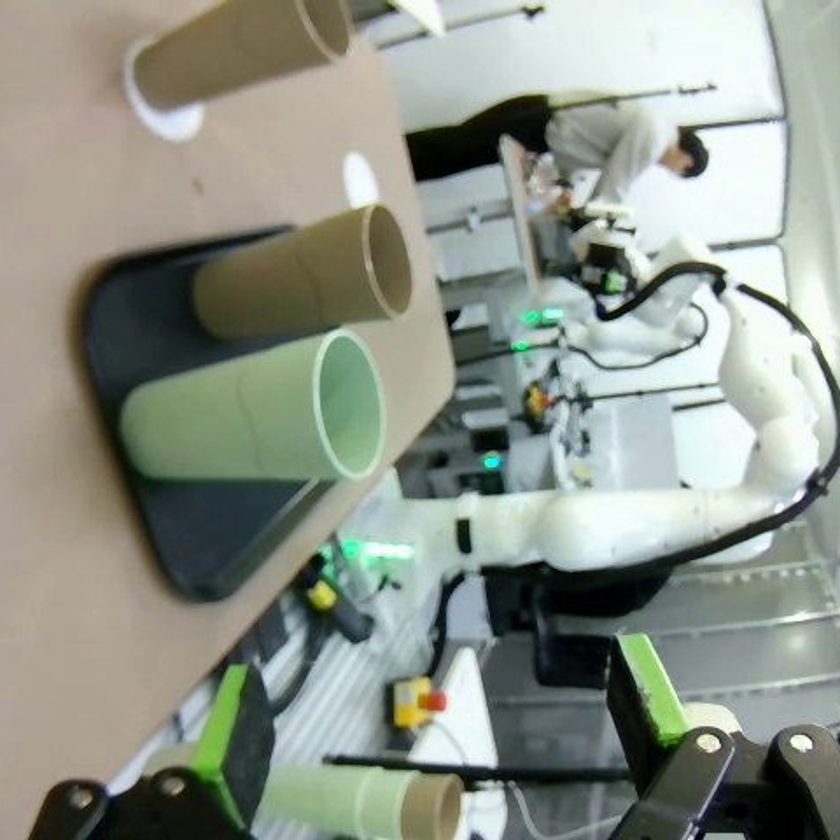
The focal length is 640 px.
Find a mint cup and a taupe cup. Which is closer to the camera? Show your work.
Mint cup: pixel (291, 412), depth ≈ 33.0 cm
Taupe cup: pixel (335, 272), depth ≈ 41.5 cm
Comparison: 33.0 < 41.5
Closer: mint cup
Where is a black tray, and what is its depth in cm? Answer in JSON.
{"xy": [214, 532], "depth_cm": 48.2}
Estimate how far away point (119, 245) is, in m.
0.41
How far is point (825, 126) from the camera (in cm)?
297.0
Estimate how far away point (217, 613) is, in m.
0.48
